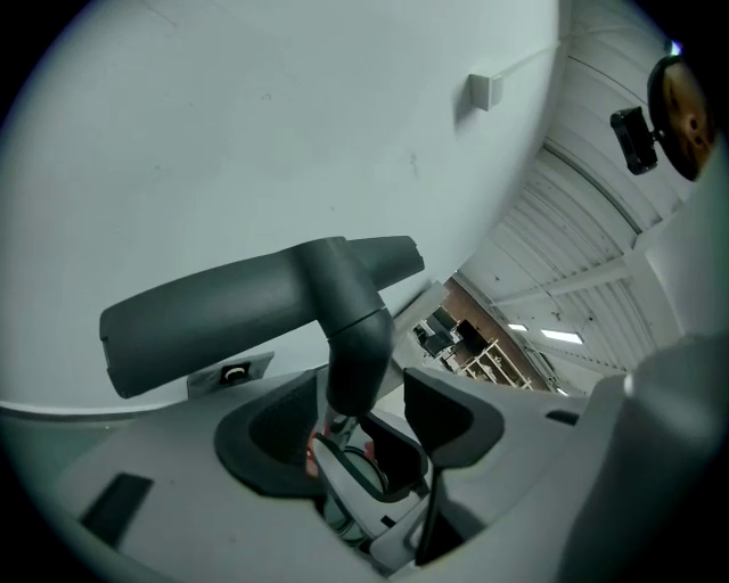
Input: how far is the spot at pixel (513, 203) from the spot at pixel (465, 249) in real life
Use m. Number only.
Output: 0.913
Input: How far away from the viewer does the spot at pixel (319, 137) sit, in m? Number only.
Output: 0.172
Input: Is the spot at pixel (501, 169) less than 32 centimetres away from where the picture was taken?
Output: nope
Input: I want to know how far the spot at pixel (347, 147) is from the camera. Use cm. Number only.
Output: 20.4
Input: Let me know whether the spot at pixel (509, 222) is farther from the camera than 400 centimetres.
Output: nope
